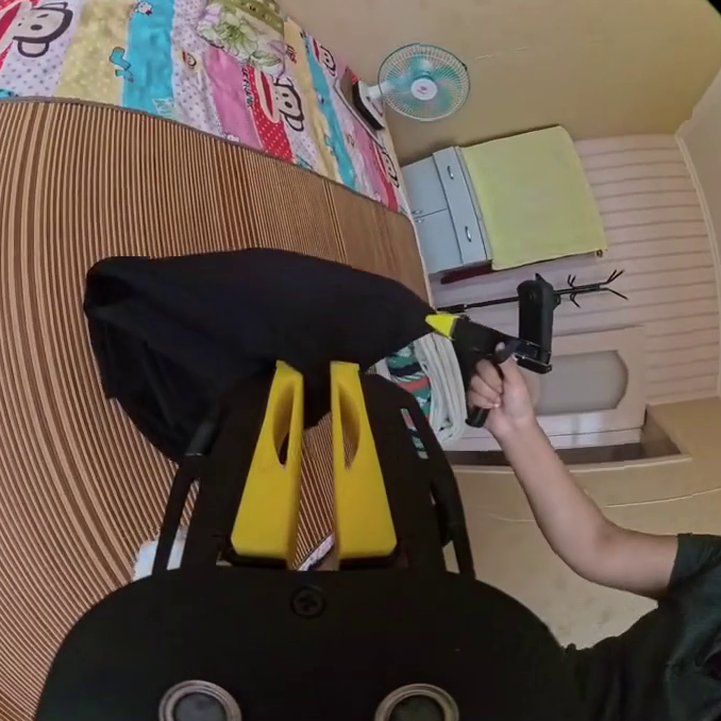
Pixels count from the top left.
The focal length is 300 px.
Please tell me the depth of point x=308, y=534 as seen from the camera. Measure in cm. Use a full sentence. The depth of point x=308, y=534 is 50.0 cm.
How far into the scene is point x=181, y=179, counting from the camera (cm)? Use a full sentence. Point x=181, y=179 appears at a camera distance of 36.6 cm.
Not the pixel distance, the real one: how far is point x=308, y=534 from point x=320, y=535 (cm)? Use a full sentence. Going straight from point x=308, y=534 to point x=320, y=535 covers 3.5 cm.
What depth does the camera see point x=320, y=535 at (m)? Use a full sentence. Along the camera's viewing axis, point x=320, y=535 is 0.524 m out.
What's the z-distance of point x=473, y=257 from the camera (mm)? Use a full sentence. From the viewpoint of this photo, point x=473, y=257 is 2014 mm away.
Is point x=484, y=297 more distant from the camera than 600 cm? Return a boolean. false
